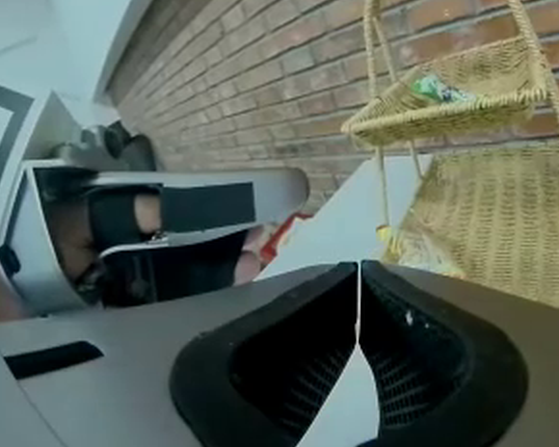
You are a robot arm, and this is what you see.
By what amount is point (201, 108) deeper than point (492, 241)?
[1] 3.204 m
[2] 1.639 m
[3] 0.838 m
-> [3] 0.838 m
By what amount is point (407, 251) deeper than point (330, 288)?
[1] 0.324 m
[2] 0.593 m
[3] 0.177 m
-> [3] 0.177 m
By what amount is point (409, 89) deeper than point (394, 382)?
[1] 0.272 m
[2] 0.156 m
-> [2] 0.156 m
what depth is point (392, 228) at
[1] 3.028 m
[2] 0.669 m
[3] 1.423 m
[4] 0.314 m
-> [4] 0.314 m
